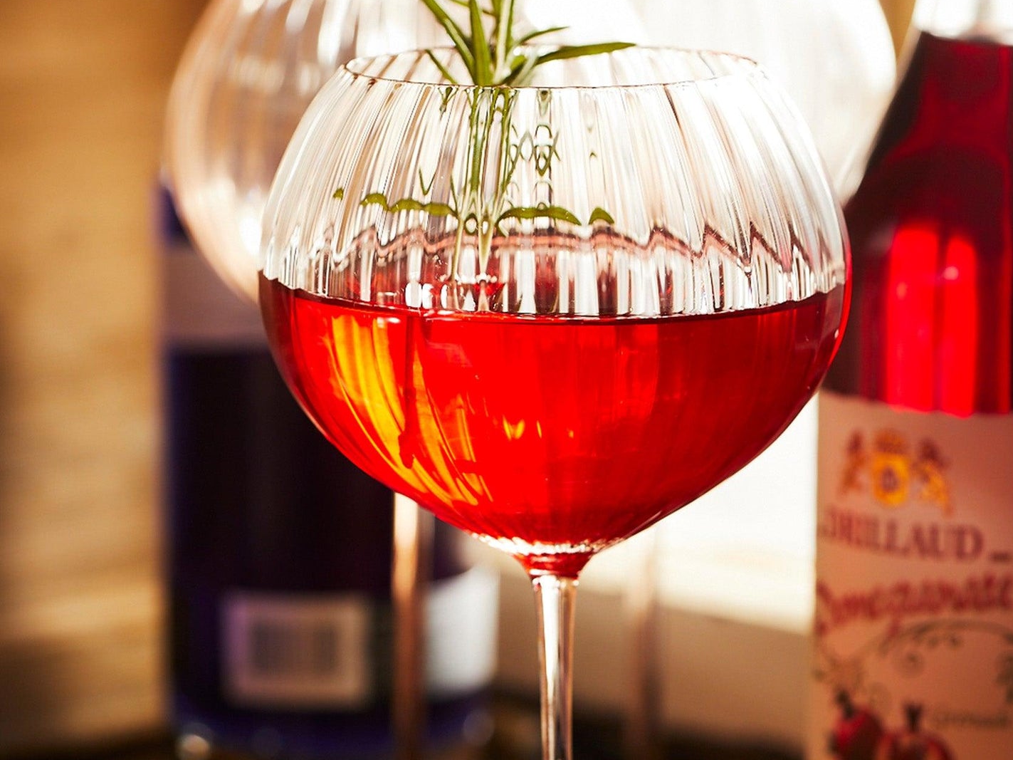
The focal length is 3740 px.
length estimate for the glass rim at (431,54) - 8.0 cm
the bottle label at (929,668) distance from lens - 80.2 cm
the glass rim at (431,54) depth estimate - 71.7 cm
